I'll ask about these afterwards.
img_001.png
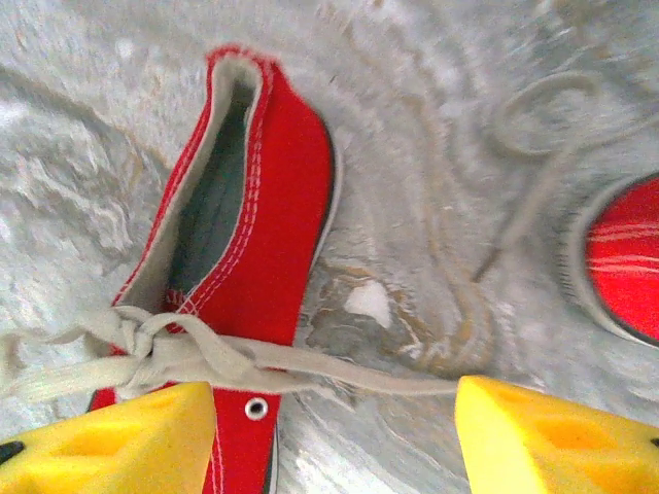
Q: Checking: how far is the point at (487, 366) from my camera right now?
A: That's 16.9 cm.
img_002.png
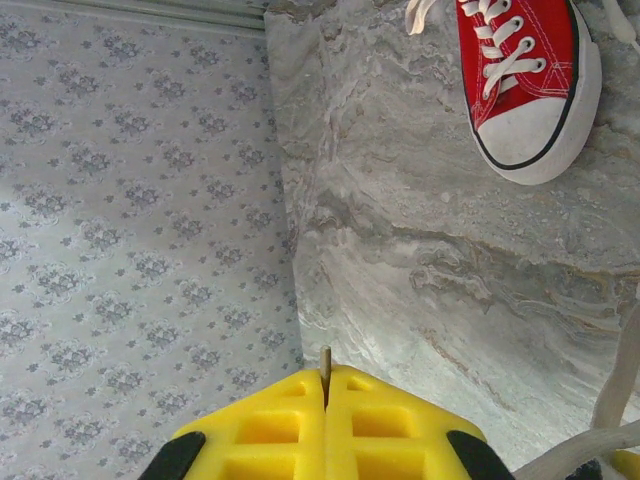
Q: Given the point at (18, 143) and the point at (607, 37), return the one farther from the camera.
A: The point at (18, 143) is the more distant one.
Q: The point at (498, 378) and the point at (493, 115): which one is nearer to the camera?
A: It looks like the point at (493, 115) is nearer.
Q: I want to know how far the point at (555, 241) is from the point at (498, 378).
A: It comes to 14.3 cm.
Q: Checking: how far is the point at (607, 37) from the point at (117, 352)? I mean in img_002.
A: 69.5 cm or so.
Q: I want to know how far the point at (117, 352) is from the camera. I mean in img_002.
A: 61.1 cm or so.
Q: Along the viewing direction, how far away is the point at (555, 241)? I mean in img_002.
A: About 29.8 cm.
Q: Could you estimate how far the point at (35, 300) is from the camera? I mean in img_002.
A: Around 55.6 cm.
